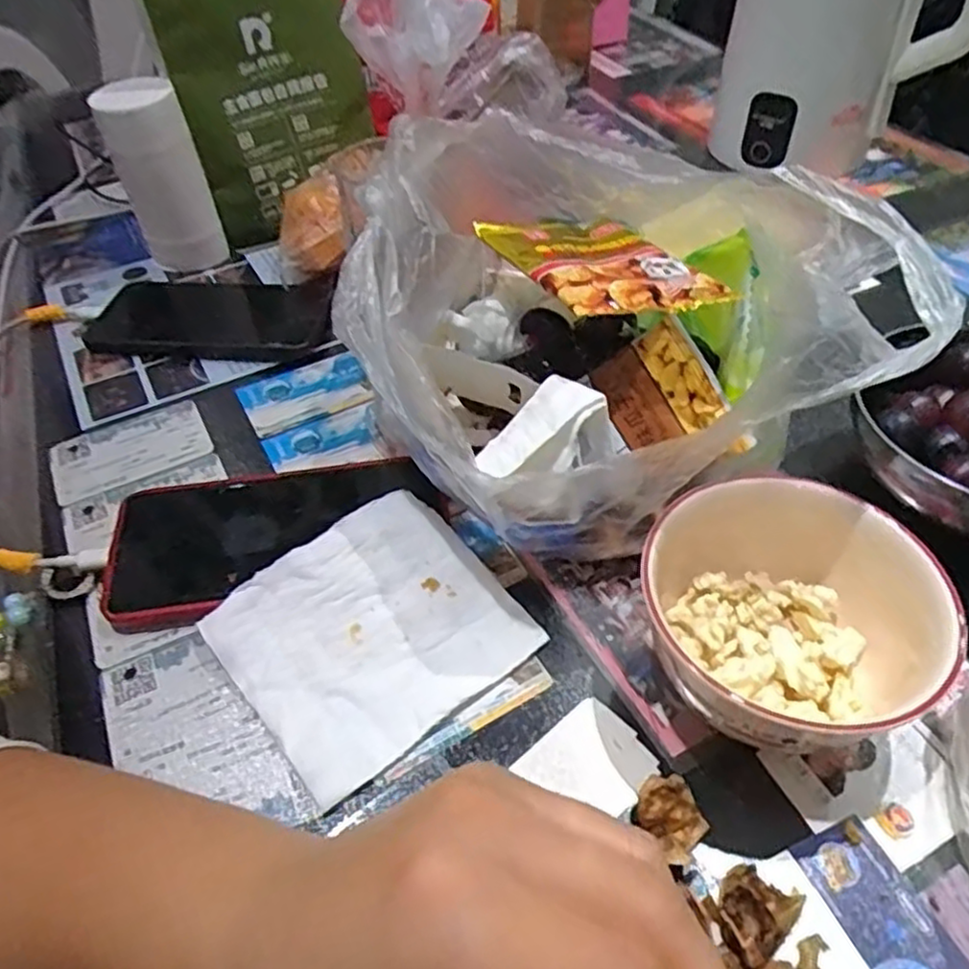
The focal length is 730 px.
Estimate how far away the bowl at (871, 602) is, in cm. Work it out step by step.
Edges: (648, 614), (964, 614)
Real span ~ 13.2 cm
Span in the image = 964 - 648 = 316 px
Depth = focal length * real span / span in the image = 730 * 13.2 / 316 = 30.5 cm
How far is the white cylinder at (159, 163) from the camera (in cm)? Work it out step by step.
Edges: (124, 79), (199, 272)
Real span ~ 15.7 cm
Span in the image = sqrt((199 - 124)**2 + (272 - 79)**2) = 207 px
Depth = focal length * real span / span in the image = 730 * 15.7 / 207 = 55.4 cm
